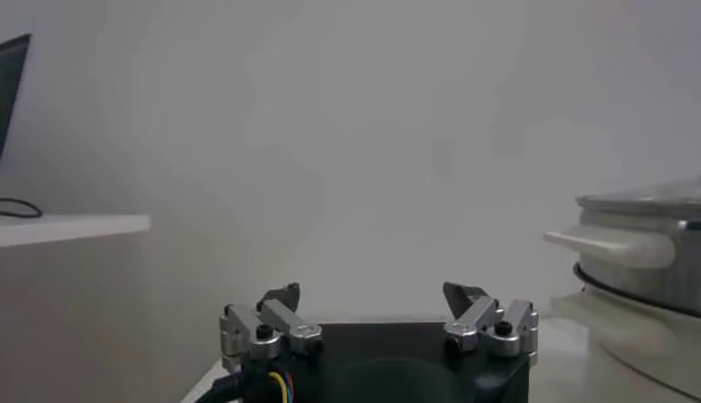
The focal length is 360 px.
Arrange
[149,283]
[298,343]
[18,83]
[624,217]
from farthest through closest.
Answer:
[149,283], [18,83], [624,217], [298,343]

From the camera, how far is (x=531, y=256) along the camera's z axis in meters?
0.639

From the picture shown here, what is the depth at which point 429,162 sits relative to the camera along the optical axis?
644mm

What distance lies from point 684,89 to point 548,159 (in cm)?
24.9

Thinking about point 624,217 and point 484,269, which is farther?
point 484,269

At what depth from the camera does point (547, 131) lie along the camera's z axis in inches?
24.61

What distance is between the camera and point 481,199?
0.642 m

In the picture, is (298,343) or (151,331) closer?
(298,343)

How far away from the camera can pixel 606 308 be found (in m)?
0.283

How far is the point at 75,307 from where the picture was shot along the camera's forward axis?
0.706 m

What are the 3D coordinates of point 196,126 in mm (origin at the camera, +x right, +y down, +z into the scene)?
(-293, -146, 667)

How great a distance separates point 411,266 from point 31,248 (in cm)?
74.3

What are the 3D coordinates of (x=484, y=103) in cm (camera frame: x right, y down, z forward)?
(23.0, -17.8, 63.0)

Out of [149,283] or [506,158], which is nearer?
[506,158]

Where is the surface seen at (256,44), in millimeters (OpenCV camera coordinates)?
(-177, -291, 650)

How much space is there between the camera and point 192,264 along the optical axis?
26.91 inches

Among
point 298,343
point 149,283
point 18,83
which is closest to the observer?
point 298,343

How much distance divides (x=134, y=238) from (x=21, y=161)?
0.268m

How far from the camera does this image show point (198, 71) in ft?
2.165

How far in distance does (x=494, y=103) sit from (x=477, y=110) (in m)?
0.032

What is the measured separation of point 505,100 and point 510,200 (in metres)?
0.177

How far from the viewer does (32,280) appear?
70.8 centimetres

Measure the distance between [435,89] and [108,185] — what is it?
0.639 meters
